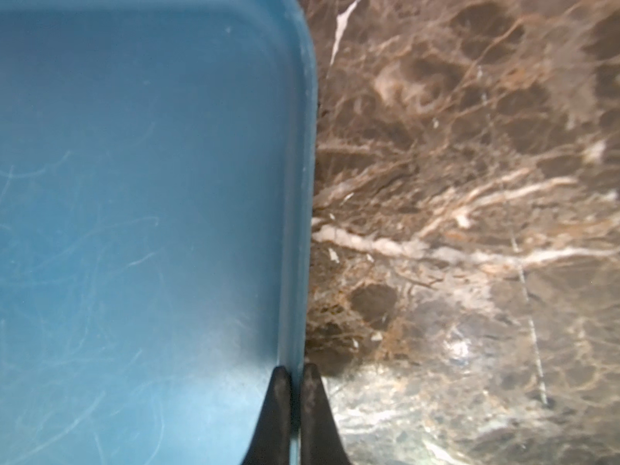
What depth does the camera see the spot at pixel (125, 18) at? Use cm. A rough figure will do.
Looks like 8 cm.

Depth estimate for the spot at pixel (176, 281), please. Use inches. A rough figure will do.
Approximately 4 in.

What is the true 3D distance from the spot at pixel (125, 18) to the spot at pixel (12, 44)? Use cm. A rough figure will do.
It comes to 4 cm.

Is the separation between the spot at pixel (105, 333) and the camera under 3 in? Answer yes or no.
No.

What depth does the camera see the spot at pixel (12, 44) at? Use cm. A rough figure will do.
Its depth is about 8 cm.

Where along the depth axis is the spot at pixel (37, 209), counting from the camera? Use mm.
Somewhere near 91 mm.

